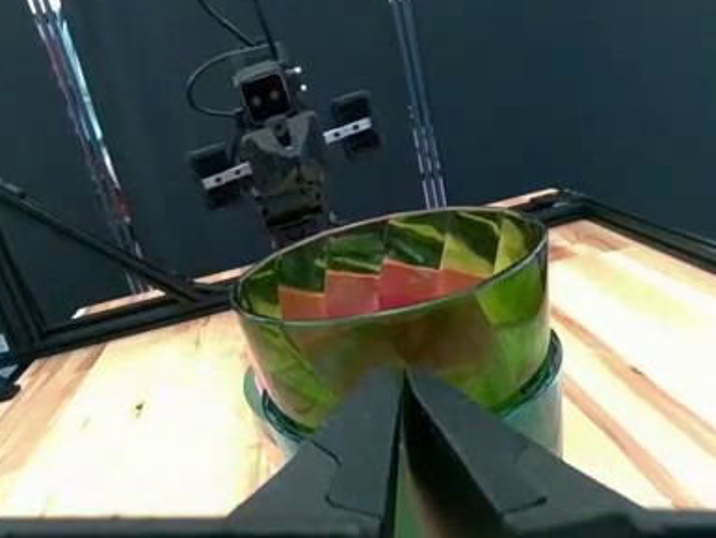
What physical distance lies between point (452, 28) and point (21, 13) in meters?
0.92

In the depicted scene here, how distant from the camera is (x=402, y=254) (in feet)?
0.67

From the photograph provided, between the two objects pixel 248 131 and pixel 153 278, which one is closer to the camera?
pixel 248 131

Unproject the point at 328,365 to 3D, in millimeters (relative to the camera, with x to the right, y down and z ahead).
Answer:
(-7, 22, 134)

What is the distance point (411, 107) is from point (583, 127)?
0.42 m

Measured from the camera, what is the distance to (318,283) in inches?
7.70

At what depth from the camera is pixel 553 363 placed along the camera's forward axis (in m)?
0.16

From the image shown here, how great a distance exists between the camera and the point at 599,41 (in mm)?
1432

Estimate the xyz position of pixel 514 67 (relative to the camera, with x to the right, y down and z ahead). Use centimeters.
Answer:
(36.0, -46.2, 141.7)

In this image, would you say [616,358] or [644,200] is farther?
[644,200]

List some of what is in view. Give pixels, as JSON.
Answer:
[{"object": "tall translucent green cup", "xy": [391, 311]}]

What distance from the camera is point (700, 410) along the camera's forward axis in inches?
14.62

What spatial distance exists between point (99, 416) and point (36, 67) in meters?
1.03

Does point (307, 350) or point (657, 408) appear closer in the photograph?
point (307, 350)

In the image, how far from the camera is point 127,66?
130.7 centimetres

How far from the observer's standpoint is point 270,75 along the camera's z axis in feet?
1.87

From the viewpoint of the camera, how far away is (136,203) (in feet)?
4.51

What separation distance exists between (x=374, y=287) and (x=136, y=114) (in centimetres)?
127.8
